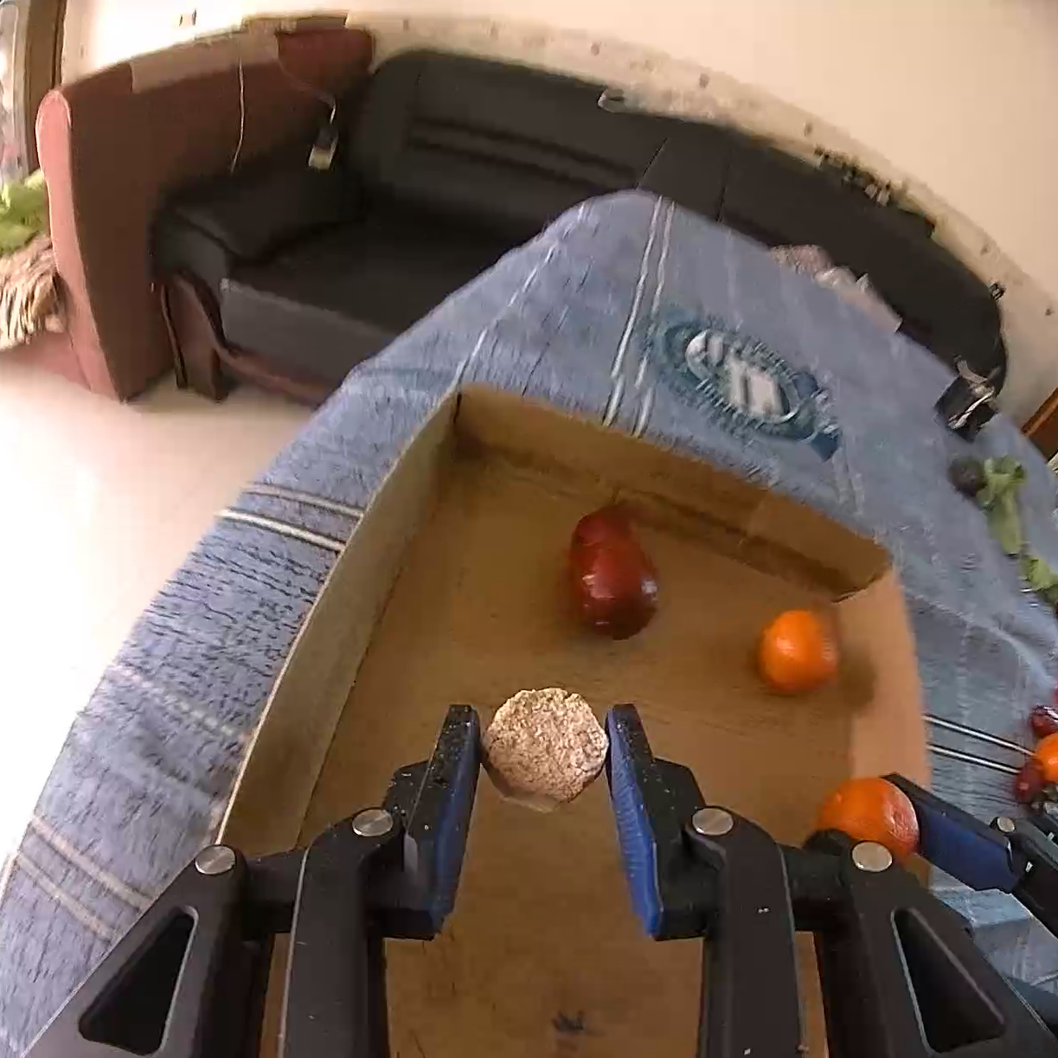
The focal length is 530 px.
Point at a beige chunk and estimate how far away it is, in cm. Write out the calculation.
Location: (543, 743)
Edges: (500, 790), (586, 703)
Size in the image = √((586 - 500)² + (790 - 703)²) = 122 px
Physical size ≈ 2.7 cm
Depth = focal length · physical size / size in the image = 530 · 2.7 / 122 = 11.7 cm
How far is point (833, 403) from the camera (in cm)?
34.1
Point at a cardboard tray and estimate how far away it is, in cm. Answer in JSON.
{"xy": [543, 1009], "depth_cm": 11.5}
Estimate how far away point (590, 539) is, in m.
0.179
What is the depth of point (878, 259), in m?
0.899
